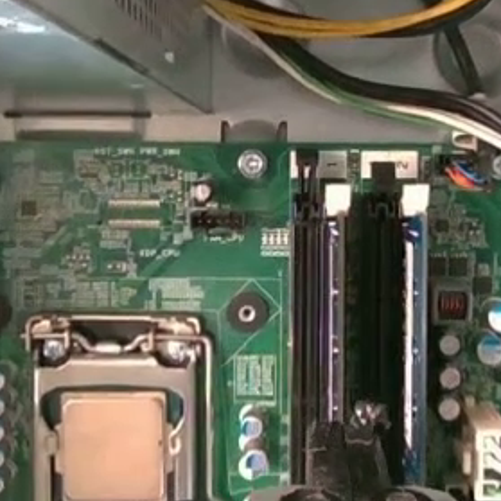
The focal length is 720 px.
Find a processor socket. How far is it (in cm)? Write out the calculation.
Location: (115, 444)
Endpoints: (58, 446), (168, 450)
Apparent size = √((168 - 58)² + (450 - 446)²) = 110 px
Actual size ≈ 3.1 cm
Distance from the camera = focal length · actual size / apparent size = 720 · 3.1 / 110 = 20.3 cm
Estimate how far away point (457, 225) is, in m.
0.206
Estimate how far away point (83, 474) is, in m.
0.200
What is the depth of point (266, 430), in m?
0.205
